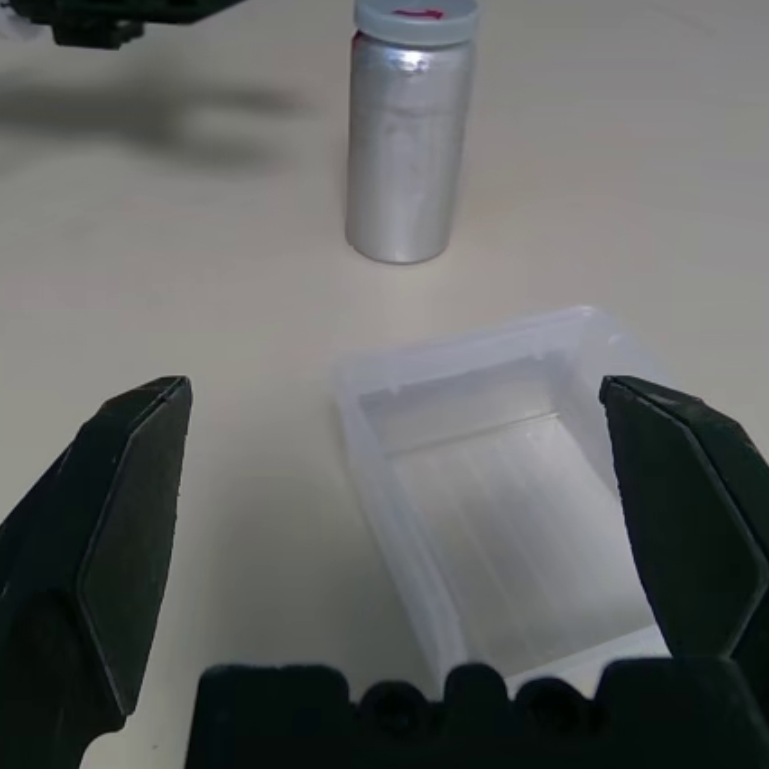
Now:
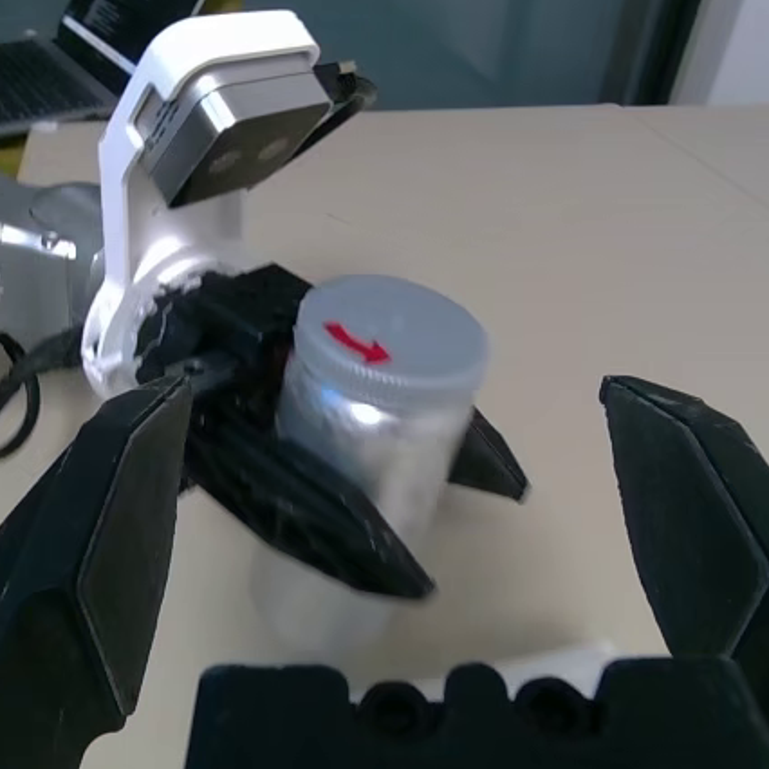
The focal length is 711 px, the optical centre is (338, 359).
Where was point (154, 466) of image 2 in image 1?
on the gripper
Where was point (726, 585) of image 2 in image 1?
on the gripper
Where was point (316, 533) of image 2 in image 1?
moved
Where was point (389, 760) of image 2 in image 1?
on the gripper
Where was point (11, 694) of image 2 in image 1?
on the gripper
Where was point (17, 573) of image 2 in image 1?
on the gripper
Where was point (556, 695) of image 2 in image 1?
on the gripper
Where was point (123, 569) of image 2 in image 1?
on the gripper
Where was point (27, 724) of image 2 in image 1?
on the gripper
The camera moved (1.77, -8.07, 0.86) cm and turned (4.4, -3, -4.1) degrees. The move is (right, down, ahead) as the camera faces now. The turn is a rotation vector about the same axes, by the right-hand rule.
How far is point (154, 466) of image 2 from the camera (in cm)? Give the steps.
In image 1: it moves with the camera, so can't triangulate
Estimated depth ≈ 10.0 cm
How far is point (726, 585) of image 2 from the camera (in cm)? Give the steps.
In image 1: it moves with the camera, so can't triangulate
Estimated depth ≈ 8.4 cm
